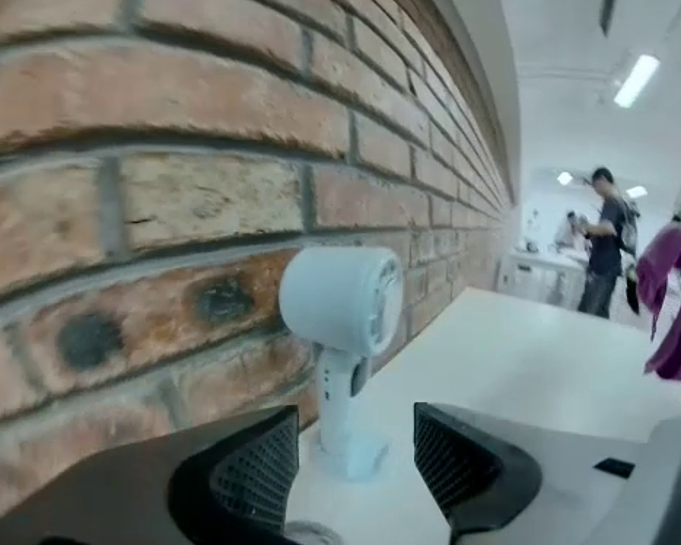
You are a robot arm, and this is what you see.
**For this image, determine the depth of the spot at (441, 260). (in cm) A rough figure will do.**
41

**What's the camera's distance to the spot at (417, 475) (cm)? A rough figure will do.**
14

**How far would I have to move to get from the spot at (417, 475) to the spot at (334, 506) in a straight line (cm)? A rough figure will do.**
8

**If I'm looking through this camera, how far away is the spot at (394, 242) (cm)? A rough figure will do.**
26

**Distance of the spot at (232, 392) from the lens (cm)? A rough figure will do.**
13

